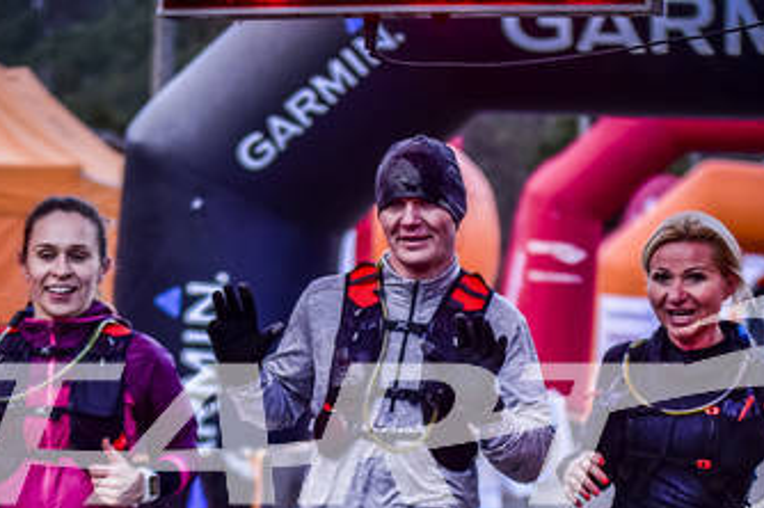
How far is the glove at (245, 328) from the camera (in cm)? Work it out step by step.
Opposite edges: (242, 283), (242, 364)
True size ≈ 16.2 cm
Size in pixels = 364 - 283 = 81 px
Focal length ≈ 3170 px
Depth = focal length × true size / size in pixels = 3170 × 16.2 / 81 = 634.0 cm
